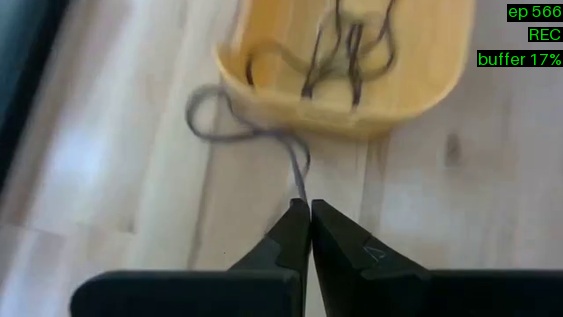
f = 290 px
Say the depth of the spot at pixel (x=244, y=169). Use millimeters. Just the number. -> 172
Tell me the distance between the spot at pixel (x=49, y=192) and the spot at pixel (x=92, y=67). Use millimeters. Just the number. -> 90
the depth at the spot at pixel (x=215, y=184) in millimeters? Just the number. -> 172
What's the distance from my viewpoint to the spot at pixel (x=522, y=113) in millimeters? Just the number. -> 162
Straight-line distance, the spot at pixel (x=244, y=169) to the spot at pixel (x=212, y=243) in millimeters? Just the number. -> 47
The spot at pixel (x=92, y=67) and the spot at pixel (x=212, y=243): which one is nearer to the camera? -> spot at pixel (x=212, y=243)
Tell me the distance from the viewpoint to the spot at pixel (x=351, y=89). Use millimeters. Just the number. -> 172
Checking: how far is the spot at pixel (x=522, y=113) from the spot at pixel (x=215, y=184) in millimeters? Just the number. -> 184
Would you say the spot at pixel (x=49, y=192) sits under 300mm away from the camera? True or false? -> true
